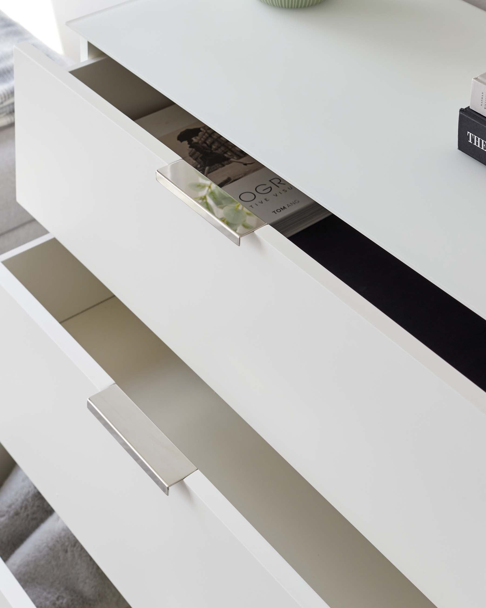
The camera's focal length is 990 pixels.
Prompt: Nearer to camera: the white book @ (x=235, y=170), or the brushed metal drawer pull @ (x=208, y=200)?
Response: brushed metal drawer pull

Prompt: Say the depth of the silver linear handle @ (x=141, y=438). I need it in centimetres. Number only.
Response: 93.2

Prompt: What is the true 3D distance from the white book @ (x=235, y=170) to the silver linear handle @ (x=141, y=438) (centimetres)? Number only.
Response: 31.0

